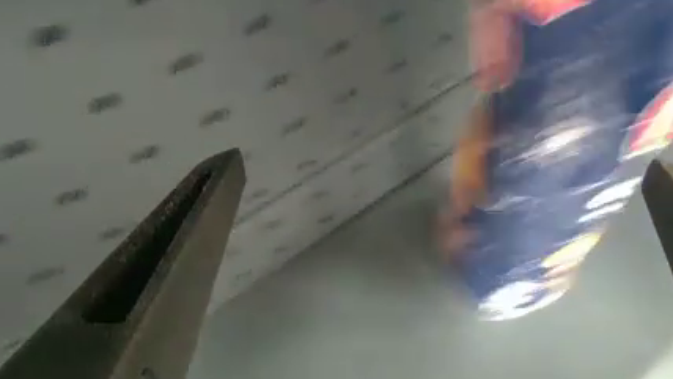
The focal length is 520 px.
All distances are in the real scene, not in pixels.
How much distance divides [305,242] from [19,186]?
140mm

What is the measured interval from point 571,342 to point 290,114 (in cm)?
17.6

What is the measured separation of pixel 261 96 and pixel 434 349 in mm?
148

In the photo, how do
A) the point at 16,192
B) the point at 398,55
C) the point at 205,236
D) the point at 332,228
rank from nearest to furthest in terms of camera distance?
the point at 205,236, the point at 16,192, the point at 398,55, the point at 332,228

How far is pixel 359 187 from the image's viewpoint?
265 mm

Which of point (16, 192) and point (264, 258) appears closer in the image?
point (16, 192)

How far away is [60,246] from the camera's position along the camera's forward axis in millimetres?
180

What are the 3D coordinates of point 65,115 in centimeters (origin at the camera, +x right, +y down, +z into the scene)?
(-7.2, -2.0, 14.8)

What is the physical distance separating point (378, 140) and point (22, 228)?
0.466 feet

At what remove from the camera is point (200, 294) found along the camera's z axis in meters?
0.104

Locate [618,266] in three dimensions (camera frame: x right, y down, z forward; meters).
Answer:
(0.153, 0.042, 0.260)

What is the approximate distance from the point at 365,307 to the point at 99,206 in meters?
0.135

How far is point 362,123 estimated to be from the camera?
22.7cm

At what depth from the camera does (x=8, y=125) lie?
14.2 centimetres

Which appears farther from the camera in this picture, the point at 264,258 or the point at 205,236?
the point at 264,258

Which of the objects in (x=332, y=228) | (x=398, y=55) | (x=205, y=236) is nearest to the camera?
(x=205, y=236)

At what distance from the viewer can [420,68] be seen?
0.736 ft

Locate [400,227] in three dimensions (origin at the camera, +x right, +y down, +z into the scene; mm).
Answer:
(36, 21, 280)

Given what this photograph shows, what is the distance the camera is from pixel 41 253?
178mm

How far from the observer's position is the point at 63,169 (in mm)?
160

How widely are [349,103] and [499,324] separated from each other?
0.438 feet

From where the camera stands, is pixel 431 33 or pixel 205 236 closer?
pixel 205 236

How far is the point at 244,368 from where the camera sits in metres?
0.252
